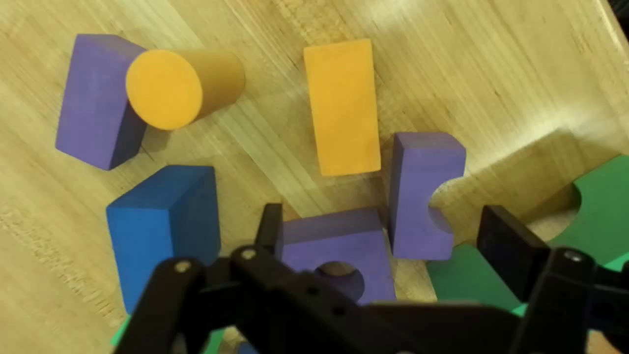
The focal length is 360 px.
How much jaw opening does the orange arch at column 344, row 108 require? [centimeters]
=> About 3.7 cm.
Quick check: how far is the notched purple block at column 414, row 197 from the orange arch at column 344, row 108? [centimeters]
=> They're about 7.0 cm apart.
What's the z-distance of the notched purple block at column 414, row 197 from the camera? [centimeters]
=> I'd say 22.3 cm.
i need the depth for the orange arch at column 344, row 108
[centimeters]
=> I'd estimate 20.7 cm.
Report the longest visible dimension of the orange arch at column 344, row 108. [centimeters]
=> around 7.6 cm
